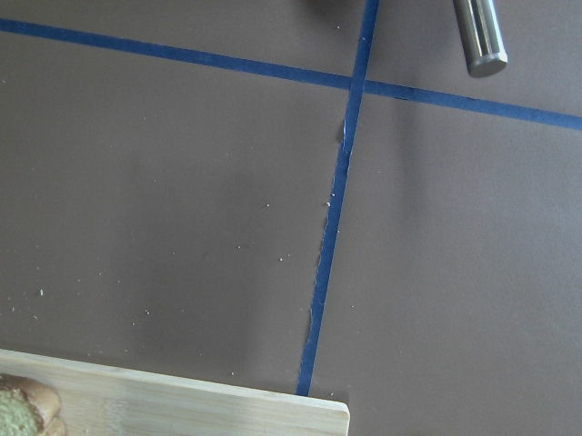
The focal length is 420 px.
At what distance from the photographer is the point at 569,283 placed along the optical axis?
32.4 centimetres

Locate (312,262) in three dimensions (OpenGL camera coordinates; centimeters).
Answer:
(1.6, -3.5, -32.6)

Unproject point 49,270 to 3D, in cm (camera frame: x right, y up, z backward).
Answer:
(-19.0, -4.2, -32.9)

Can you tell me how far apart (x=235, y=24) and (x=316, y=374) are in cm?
28.1

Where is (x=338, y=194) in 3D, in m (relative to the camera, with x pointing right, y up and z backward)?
(0.036, 0.017, -0.327)

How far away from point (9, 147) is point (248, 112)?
191 millimetres

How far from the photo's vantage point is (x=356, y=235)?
1.070 feet

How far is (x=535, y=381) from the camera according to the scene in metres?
0.32

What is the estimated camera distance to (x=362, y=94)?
0.33 metres

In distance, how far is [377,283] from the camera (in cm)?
32.5

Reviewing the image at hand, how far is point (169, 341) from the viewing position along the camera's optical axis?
1.071ft

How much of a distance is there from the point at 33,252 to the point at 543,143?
0.41m

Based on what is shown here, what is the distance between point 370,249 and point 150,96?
0.21m

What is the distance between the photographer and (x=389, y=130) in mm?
327

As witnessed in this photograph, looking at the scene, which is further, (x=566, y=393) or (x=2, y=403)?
(x=566, y=393)

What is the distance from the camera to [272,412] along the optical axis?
0.31 metres

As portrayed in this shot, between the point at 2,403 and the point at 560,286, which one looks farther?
the point at 560,286

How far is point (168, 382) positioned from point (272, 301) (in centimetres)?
9.7

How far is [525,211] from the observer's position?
325 mm

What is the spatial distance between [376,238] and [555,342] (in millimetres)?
159
